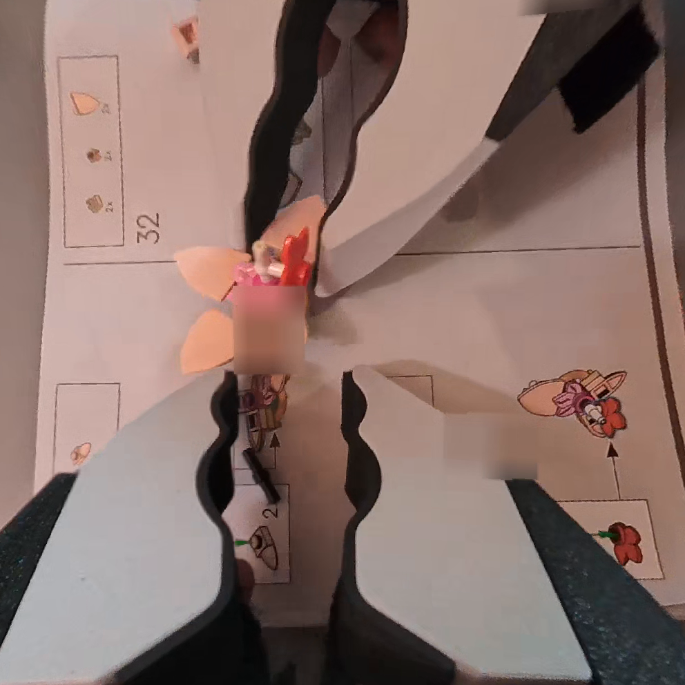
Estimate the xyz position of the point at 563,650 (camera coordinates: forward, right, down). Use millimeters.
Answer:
(64, 26, 37)

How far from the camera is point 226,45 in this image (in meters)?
0.128

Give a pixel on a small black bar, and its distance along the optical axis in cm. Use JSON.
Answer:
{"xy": [259, 467], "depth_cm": 14.4}

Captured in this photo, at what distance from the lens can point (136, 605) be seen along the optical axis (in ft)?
0.215

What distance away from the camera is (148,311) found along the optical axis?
0.156 m

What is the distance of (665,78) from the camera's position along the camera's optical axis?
189 mm

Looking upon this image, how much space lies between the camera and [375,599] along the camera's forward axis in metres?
0.069

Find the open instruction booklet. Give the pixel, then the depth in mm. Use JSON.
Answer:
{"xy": [488, 309], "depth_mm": 163}

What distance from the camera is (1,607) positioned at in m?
0.064

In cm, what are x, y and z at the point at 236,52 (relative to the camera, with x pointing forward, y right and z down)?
(12.8, -2.4, -6.1)

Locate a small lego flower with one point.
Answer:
(212,277)

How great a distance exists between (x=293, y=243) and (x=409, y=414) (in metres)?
0.051

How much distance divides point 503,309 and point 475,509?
0.088 meters

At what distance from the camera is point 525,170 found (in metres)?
0.176

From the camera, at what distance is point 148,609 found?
6.5 cm
